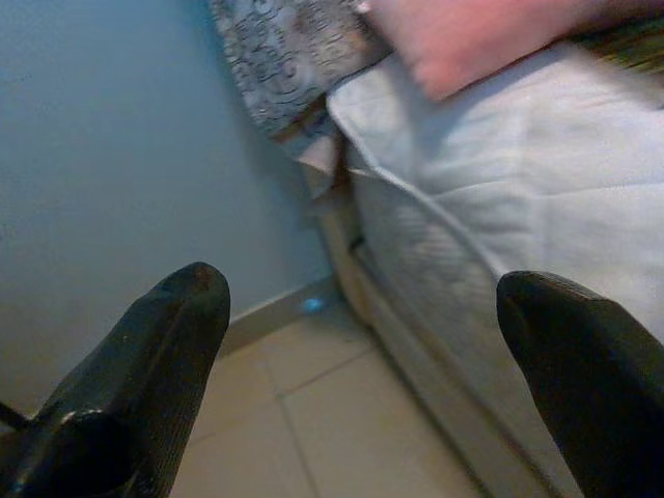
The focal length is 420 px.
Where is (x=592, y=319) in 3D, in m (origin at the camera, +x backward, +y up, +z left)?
(-0.072, -0.013, -0.045)

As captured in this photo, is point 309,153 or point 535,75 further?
point 309,153

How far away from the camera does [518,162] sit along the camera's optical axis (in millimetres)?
335

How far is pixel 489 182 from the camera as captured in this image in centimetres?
34.4

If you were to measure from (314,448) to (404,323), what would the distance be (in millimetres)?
369

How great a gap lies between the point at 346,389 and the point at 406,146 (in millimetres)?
588

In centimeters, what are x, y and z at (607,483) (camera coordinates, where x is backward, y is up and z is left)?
(-6.7, -3.9, -4.4)

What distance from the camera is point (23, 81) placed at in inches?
23.66

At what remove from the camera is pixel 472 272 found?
339 millimetres

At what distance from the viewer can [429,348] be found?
0.538 m

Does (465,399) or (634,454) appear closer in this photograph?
(634,454)

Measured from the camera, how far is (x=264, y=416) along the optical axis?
869 mm

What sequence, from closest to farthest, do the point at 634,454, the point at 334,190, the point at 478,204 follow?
1. the point at 634,454
2. the point at 478,204
3. the point at 334,190

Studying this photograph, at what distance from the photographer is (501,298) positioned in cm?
10.0

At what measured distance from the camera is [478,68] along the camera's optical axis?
0.373m

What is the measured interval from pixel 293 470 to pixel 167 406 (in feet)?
2.722

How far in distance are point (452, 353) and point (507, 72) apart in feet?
0.964

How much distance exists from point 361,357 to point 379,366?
0.045 meters

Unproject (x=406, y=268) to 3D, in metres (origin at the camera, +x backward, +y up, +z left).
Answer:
(-0.481, -0.028, -0.084)

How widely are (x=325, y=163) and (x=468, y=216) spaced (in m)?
0.267

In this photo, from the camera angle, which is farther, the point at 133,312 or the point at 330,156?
the point at 330,156

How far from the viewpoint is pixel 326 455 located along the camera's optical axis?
793mm

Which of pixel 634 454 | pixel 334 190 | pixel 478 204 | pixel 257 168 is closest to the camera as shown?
pixel 634 454
